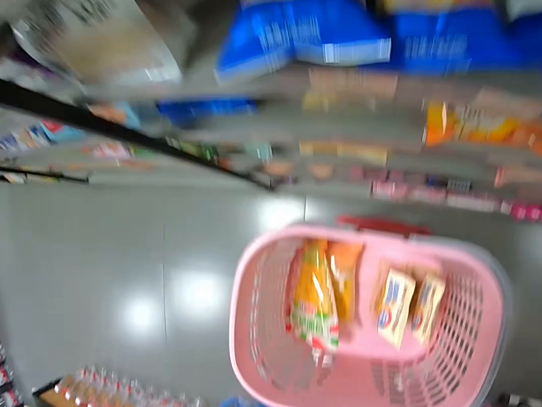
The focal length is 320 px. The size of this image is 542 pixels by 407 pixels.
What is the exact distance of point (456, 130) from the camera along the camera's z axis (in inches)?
12.17

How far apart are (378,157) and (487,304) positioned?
31.1 cm

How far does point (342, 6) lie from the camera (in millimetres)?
150

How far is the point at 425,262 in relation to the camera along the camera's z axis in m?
0.579

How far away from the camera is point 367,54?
0.520 ft

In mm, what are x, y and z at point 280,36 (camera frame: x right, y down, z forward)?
(2, -102, 173)

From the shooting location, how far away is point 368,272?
0.614 meters

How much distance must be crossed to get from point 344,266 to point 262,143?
0.964 ft

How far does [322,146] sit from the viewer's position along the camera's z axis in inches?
20.54

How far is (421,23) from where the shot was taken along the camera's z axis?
0.485 feet

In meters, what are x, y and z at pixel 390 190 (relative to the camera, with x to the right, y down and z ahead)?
(0.344, -0.039, 0.867)

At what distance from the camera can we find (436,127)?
12.88 inches

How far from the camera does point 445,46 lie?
0.150 m

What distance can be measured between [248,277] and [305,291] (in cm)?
19.6

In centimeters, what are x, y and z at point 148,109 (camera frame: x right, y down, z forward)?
(-18.8, -14.0, 43.4)
